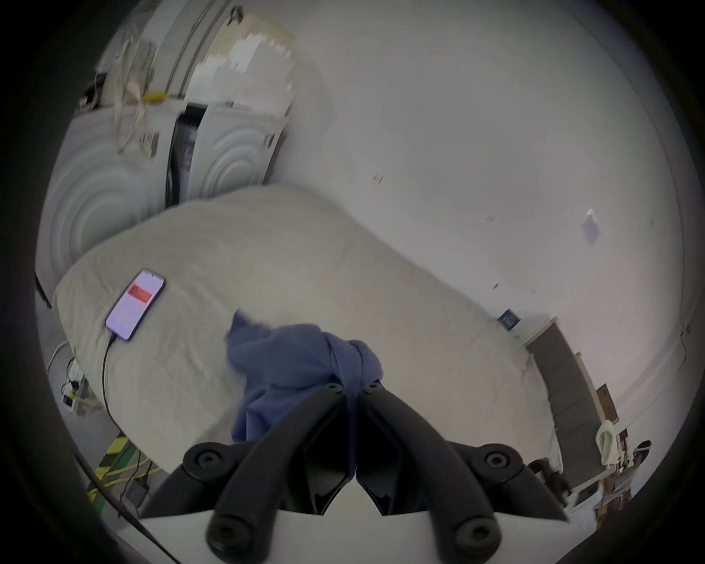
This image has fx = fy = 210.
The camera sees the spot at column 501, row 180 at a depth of 844 mm.
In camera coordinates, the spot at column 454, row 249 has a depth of 1111 mm.
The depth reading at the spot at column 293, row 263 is 606 mm.
